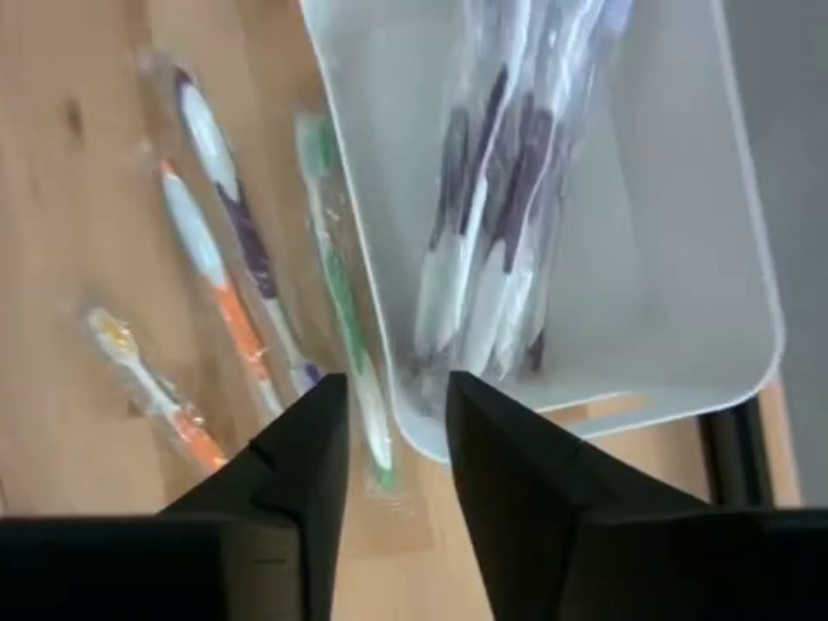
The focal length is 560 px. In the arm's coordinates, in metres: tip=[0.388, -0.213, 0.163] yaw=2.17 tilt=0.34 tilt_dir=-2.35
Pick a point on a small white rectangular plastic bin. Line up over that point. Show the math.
Small white rectangular plastic bin: at (668, 226)
Going straight down, the gripper lands at: (401, 337)
Error right in the image ≈ 0.113 m
Error up in the image ≈ 0.050 m
Image right, in the arm's axes = (cos(yaw), sin(yaw)) = (cos(2.17), sin(2.17)) = (-0.564, 0.826)
Image up, in the arm's axes = (-sin(yaw), cos(yaw)) = (-0.826, -0.564)
Move = error right × image right + error up × image up = 0.113 × (-0.564, 0.826) + 0.050 × (-0.826, -0.564) = (-0.105, 0.065) m
Target = tip + move = (0.388, -0.213) + (-0.105, 0.065) = (0.283, -0.148) m
Distance to move = √((-0.105)² + 0.065²) = 0.123 m
Lined up before moving (within 0.02 m)? 0.123 ≥ 0.02, so no
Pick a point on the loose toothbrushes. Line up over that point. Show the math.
Loose toothbrushes: at (244, 233)
Going straight down, the gripper lands at: (401, 337)
Error right in the image ≈ -0.076 m
Error up in the image ≈ 0.050 m
Image right, in the arm's axes = (cos(yaw), sin(yaw)) = (cos(2.17), sin(2.17)) = (-0.564, 0.826)
Image up, in the arm's axes = (-sin(yaw), cos(yaw)) = (-0.826, -0.564)
Move = error right × image right + error up × image up = -0.076 × (-0.564, 0.826) + 0.050 × (-0.826, -0.564) = (0.002, -0.091) m
Target = tip + move = (0.388, -0.213) + (0.002, -0.091) = (0.390, -0.304) m
Distance to move = √(0.002² + (-0.091)²) = 0.091 m
Lined up before moving (within 0.02 m)? 0.091 ≥ 0.02, so no
